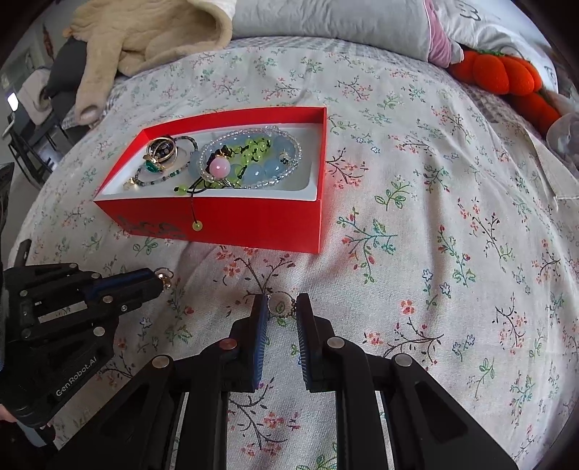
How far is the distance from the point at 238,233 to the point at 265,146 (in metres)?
0.057

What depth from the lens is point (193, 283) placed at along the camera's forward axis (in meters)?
0.145

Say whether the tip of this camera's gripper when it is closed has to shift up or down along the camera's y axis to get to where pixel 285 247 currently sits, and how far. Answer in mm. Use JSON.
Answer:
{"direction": "up", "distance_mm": 34}

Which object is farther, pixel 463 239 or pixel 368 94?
pixel 368 94

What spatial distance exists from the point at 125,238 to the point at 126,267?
0.034 m

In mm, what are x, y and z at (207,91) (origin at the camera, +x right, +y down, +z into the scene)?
(-139, -285, 325)

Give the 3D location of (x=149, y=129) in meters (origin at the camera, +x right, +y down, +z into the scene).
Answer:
(-0.132, -0.114, 0.170)

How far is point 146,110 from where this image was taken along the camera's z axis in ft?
1.065

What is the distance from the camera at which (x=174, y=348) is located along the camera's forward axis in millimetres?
122

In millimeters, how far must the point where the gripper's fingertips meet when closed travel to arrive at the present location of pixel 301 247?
38

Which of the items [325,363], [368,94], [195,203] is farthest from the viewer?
[368,94]

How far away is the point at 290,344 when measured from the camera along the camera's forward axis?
122mm

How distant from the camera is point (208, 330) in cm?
12.7

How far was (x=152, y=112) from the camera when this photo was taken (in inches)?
12.03

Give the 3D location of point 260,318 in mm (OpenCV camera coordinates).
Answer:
(-10, 33, 94)

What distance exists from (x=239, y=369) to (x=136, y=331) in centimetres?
11.9

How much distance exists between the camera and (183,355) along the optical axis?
119 mm

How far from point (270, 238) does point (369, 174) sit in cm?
10.8

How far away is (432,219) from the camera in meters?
0.152

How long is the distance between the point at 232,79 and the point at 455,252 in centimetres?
41.9

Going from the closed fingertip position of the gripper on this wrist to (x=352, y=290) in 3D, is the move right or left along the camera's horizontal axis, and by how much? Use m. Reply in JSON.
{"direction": "right", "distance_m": 0.043}

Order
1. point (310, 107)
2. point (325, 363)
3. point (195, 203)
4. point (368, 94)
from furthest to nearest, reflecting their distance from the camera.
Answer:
point (368, 94) > point (310, 107) > point (195, 203) > point (325, 363)

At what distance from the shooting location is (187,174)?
0.454ft

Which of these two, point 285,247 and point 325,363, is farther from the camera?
point 285,247

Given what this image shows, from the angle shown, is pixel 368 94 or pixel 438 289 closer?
pixel 438 289

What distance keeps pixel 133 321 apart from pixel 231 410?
10.1cm

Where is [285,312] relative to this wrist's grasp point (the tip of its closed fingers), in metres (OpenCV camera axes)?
(0.001, 0.005, 0.002)
